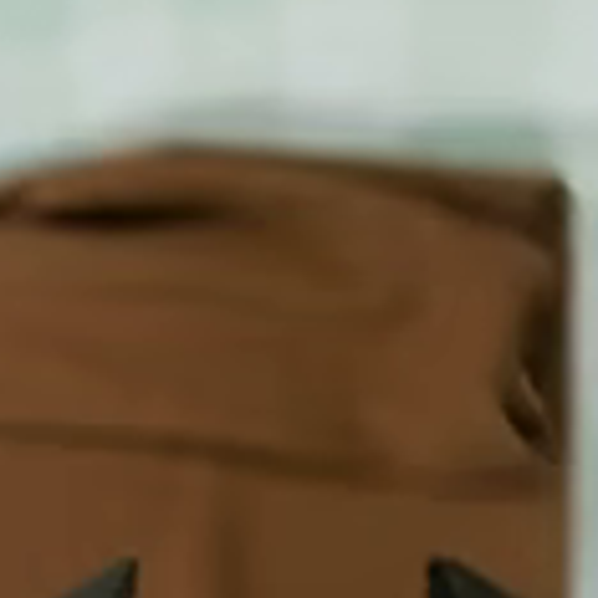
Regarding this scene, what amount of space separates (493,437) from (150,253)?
113mm

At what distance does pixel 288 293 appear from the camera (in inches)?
12.90

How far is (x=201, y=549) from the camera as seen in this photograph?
0.34 meters

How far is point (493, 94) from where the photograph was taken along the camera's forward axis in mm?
305

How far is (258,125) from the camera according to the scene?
13.49 inches

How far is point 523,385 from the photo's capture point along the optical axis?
30.4 centimetres

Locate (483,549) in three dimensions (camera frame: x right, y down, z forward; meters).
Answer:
(0.049, 0.067, 0.312)

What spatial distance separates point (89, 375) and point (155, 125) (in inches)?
3.14

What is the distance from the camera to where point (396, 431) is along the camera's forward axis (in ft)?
1.04

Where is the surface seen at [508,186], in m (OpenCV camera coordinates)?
(0.054, -0.029, 0.303)

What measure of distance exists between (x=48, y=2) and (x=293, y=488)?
175 mm

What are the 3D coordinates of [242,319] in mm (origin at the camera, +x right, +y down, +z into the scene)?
(-16, 6, 333)

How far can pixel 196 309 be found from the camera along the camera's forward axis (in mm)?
338

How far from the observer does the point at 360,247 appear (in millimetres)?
320

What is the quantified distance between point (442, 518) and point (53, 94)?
185 millimetres

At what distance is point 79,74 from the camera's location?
0.38 metres

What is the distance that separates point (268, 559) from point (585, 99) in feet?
0.51
